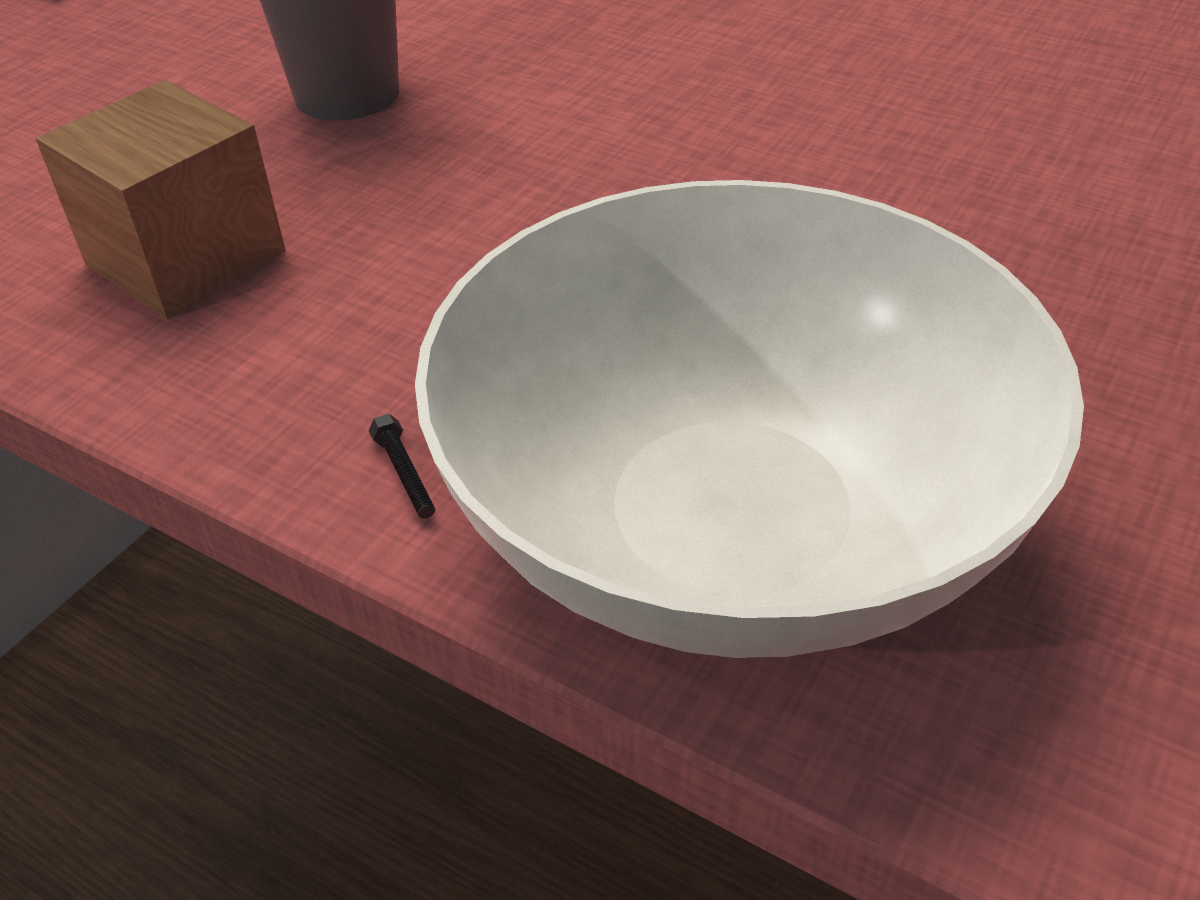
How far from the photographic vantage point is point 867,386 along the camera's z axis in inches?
15.92

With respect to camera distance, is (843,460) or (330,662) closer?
(843,460)

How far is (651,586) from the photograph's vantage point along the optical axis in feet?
1.18

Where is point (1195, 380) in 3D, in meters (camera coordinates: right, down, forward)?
(0.209, -0.024, 0.426)

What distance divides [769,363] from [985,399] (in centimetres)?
7.7

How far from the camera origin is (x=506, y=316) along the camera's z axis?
38.9cm

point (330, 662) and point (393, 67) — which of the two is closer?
point (393, 67)

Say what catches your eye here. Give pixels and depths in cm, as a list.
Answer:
- bowl [748,413]: 41.3 cm

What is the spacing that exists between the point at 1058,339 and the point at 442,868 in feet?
2.69

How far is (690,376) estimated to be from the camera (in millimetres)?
419

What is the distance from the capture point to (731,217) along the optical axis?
412 mm

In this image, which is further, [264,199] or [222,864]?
[222,864]

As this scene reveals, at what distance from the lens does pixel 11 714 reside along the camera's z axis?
1.14 metres

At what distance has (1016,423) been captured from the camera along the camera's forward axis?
0.36 m

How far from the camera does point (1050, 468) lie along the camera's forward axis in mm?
321

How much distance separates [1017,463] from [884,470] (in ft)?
0.17

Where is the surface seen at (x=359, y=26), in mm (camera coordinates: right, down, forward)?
(-107, -189, 540)

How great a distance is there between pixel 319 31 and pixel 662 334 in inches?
9.31
